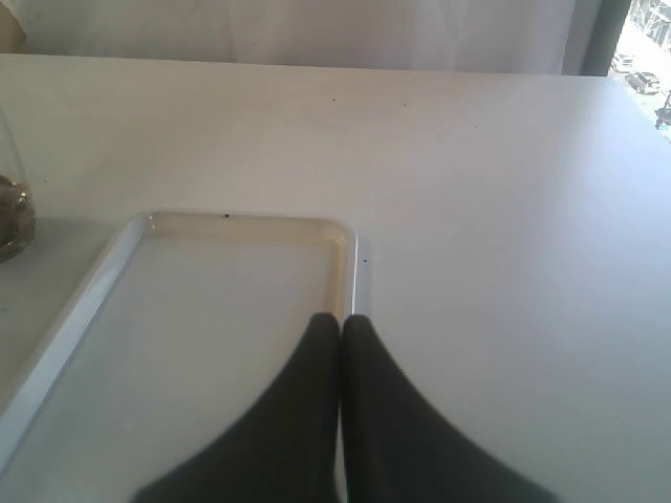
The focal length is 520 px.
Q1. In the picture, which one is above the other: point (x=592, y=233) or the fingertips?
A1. point (x=592, y=233)

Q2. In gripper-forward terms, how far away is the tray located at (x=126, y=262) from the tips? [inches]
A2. 10.1 inches

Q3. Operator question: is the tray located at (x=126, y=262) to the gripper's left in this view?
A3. yes

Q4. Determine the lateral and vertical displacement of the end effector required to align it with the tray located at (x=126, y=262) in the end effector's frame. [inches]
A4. 6.1 inches to the left and 3.3 inches down

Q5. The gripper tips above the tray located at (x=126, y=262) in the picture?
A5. no

